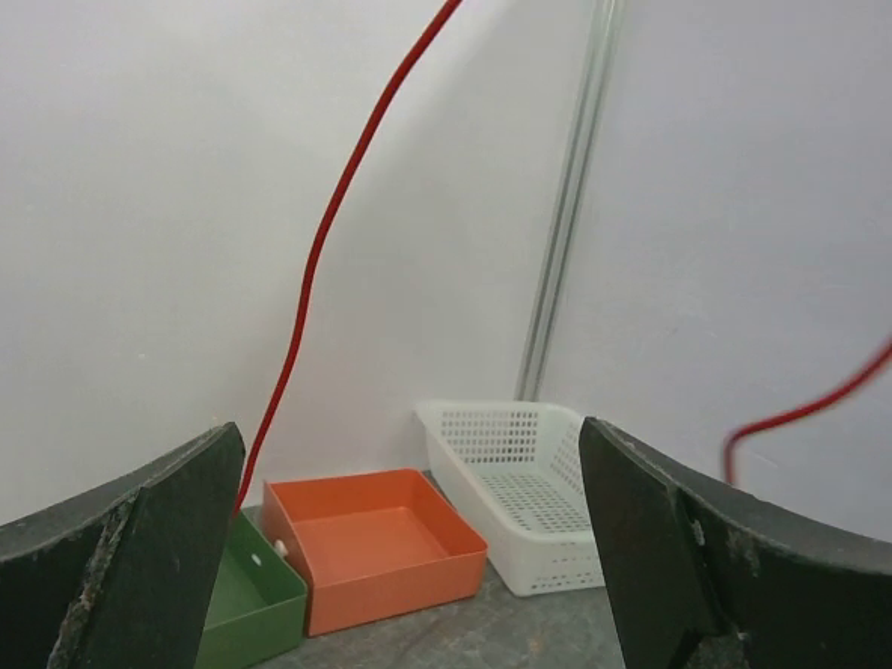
The green tray @ (256, 639) lies to the gripper's left.
The distance between the lens and the green tray @ (256, 639) is 49cm.
